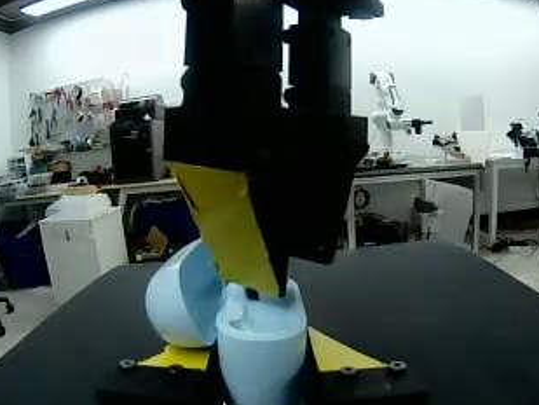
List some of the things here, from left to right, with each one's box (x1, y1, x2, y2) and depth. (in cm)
tool pegboard: [30, 79, 122, 152], 314.1 cm
white cabinet: [40, 208, 127, 304], 202.6 cm
wooden desk: [345, 161, 485, 255], 219.6 cm

